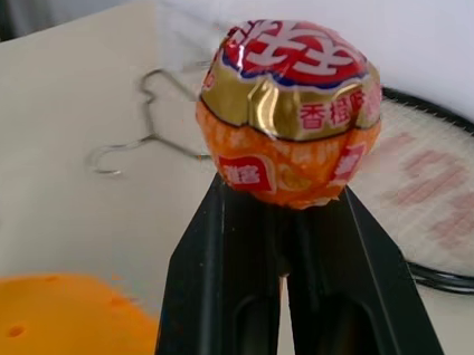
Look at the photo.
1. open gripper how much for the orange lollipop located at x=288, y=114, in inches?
1.1in
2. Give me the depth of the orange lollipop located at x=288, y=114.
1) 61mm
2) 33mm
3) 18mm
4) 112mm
1) 61mm
